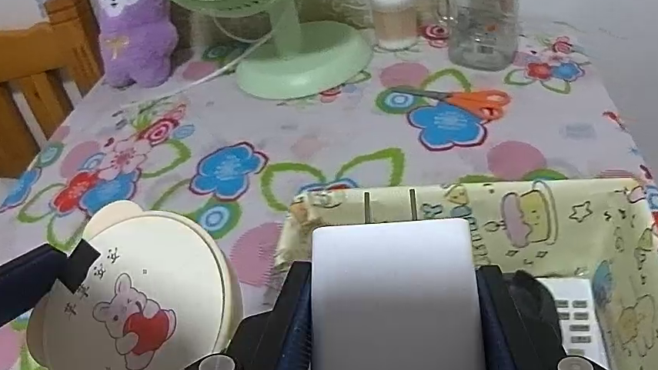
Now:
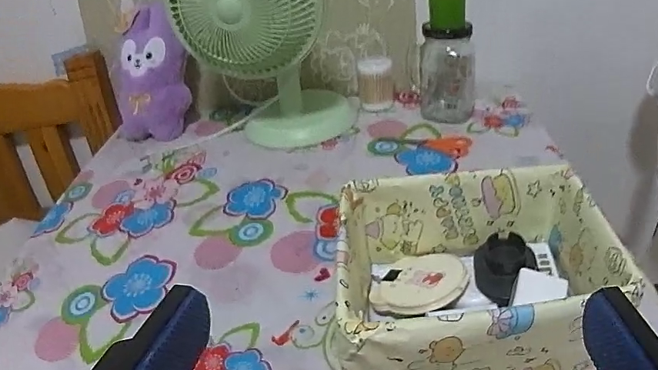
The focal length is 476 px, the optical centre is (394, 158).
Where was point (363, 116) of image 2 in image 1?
[378, 56]
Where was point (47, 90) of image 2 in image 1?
[32, 35]
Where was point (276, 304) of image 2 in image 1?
hidden
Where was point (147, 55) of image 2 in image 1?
out of view
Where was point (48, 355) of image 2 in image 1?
out of view
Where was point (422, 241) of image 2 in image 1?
hidden
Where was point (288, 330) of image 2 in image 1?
out of view
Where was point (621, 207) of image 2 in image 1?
out of view
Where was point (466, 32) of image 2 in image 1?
out of view
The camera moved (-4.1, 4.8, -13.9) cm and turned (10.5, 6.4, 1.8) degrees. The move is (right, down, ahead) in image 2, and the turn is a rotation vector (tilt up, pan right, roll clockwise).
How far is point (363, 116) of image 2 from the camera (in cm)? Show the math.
In image 1: (378, 56)
Lens distortion: small
With the camera's turn undone = (378, 56) rotated by (-10.5, -6.4, -1.8) degrees = (323, 146)
Shift in x = 323 - 363 = -40 px
Pixels from centre = 323 - 394 = -71 px
Depth = (focal length * move right - pixels from centre * move ahead) / shift = (476 * (-4.1) - (-71) * (-13.9)) / (-40) = (-1951.6 - 986.9) / (-40) = -2938.5 / (-40) = 73.5 cm
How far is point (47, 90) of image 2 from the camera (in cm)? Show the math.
In image 1: (32, 35)
Lens distortion: too large to triangulate
Depth by eye: about 70.0 cm
